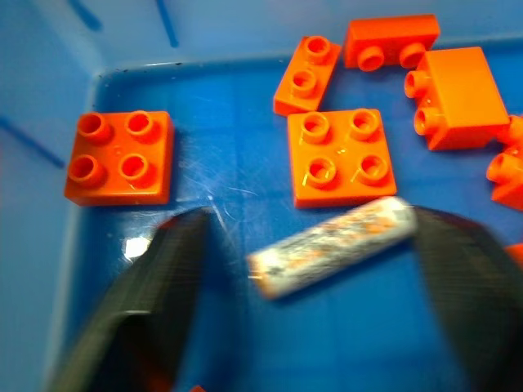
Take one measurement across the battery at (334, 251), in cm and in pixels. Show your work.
Physical size ≈ 1.5 cm
Edge pixels: (322, 222), (342, 269)
Apparent size = sqrt((342 - 322)^2 + (269 - 222)^2) = 51 px
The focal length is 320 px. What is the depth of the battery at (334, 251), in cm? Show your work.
Depth = focal length * physical size / apparent size = 320 * 1.5 / 51 = 9.4 cm
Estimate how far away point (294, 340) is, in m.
0.10
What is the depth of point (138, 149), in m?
0.11
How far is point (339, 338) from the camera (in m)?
0.10
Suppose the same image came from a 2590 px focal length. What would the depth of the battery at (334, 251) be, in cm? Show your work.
Depth = focal length * physical size / apparent size = 2590 * 1.5 / 51 = 76.2 cm
